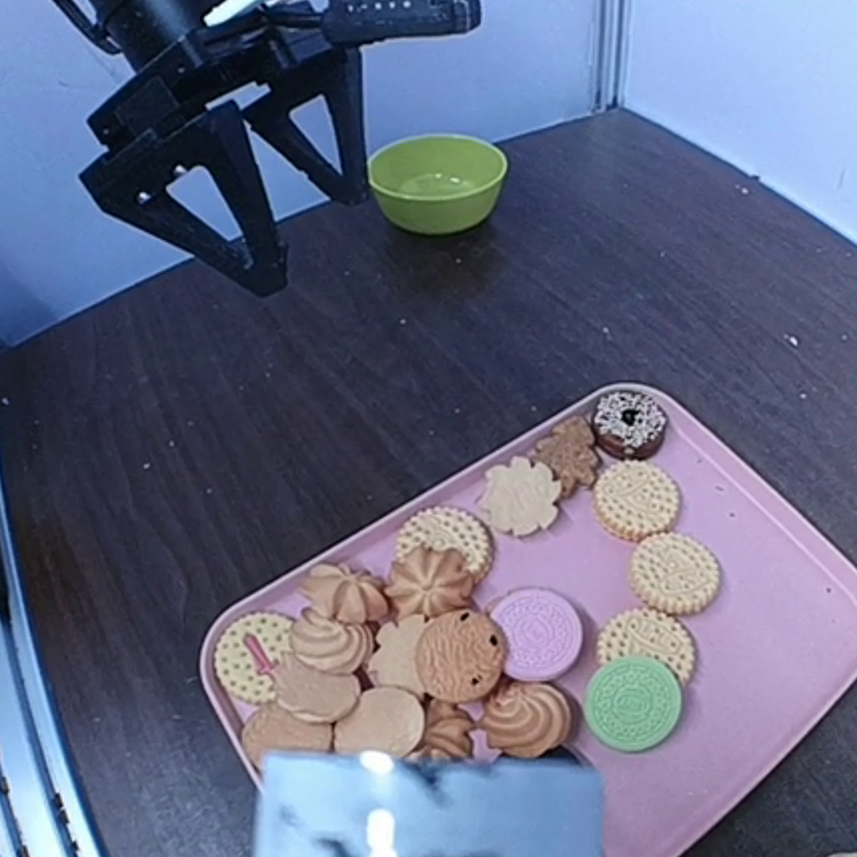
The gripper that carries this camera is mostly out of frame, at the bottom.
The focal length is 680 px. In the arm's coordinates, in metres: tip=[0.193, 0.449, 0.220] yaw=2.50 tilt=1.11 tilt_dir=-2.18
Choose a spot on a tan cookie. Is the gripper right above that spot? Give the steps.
Tan cookie: pixel (675, 573)
Where the gripper would land: (431, 827)
Offset right in the picture ≈ 0.110 m
Offset up in the picture ≈ 0.145 m
Picture right, in the arm's axes = (cos(yaw), sin(yaw)) = (cos(2.50), sin(2.50)) = (-0.801, 0.598)
Picture up, in the arm's axes = (-sin(yaw), cos(yaw)) = (-0.598, -0.801)
Move = offset right × picture right + offset up × picture up = 0.110 × (-0.801, 0.598) + 0.145 × (-0.598, -0.801) = (-0.175, -0.050) m
Goal = tip + move = (0.193, 0.449) + (-0.175, -0.050) = (0.018, 0.399) m
Distance to move = √((-0.175)² + (-0.050)²) = 0.182 m
Lined up (within 0.02 m)? 0.182 ≥ 0.02, so no
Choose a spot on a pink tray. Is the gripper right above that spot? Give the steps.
Pink tray: pixel (791, 629)
Where the gripper would land: (431, 827)
Offset right in the picture ≈ 0.173 m
Offset up in the picture ≈ 0.113 m
Picture right, in the arm's axes = (cos(yaw), sin(yaw)) = (cos(2.50), sin(2.50)) = (-0.801, 0.598)
Picture up, in the arm's axes = (-sin(yaw), cos(yaw)) = (-0.598, -0.801)
Move = offset right × picture right + offset up × picture up = 0.173 × (-0.801, 0.598) + 0.113 × (-0.598, -0.801) = (-0.206, 0.013) m
Goal = tip + move = (0.193, 0.449) + (-0.206, 0.013) = (-0.013, 0.462) m
Distance to move = √((-0.206)² + 0.013²) = 0.206 m
Lined up (within 0.02 m)? 0.206 ≥ 0.02, so no
